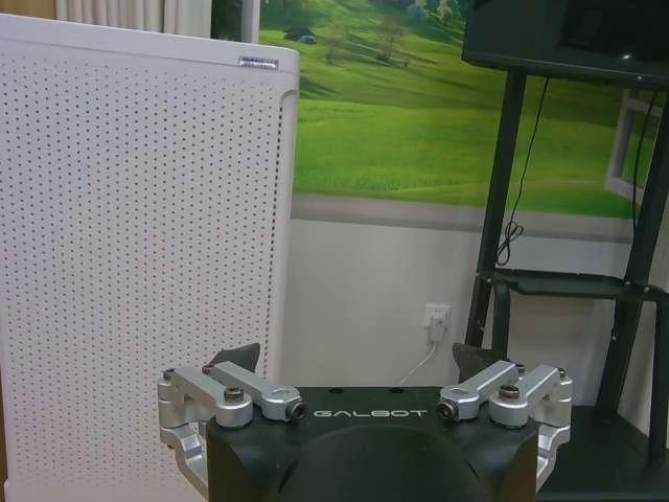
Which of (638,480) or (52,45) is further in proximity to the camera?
(638,480)

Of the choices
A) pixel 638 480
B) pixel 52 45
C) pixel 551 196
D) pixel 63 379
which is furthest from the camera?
pixel 551 196

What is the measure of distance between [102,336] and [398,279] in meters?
0.89

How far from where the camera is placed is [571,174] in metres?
1.35

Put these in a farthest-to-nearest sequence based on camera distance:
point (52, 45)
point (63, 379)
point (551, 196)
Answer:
point (551, 196), point (63, 379), point (52, 45)

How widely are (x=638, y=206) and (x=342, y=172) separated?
3.323 ft

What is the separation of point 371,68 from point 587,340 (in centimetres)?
121.5

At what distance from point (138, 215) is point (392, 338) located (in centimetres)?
94.1

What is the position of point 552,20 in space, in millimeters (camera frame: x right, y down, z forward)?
(535, -583, 1007)

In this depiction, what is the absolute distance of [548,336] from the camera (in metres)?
1.47

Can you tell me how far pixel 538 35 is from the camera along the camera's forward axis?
1012mm

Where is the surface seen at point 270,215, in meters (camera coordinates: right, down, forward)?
(-0.127, -0.077, 0.796)

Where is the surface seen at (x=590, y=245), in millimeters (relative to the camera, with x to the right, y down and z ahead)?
(876, -37, 1408)

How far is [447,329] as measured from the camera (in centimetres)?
143.5

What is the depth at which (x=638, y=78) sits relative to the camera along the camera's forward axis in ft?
3.49

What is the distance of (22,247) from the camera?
767 mm

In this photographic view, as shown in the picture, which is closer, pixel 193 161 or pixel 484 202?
pixel 193 161

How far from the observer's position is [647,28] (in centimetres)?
103.6

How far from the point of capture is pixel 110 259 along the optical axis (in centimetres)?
78.8

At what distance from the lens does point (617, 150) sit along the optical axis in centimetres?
134.3

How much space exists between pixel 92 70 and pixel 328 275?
86.2cm

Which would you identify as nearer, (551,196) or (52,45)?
(52,45)

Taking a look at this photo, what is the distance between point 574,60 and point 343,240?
0.80 m
